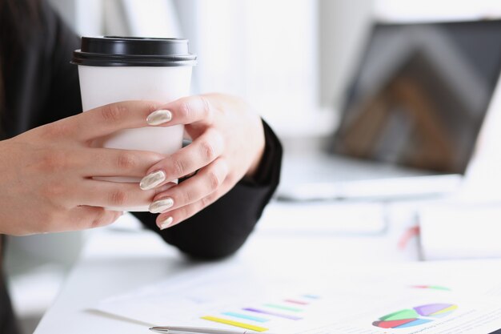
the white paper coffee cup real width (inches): 3.2
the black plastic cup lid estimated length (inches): 3.5
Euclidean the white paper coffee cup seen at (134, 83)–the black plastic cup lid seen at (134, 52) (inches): 1.0
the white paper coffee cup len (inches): 5.0
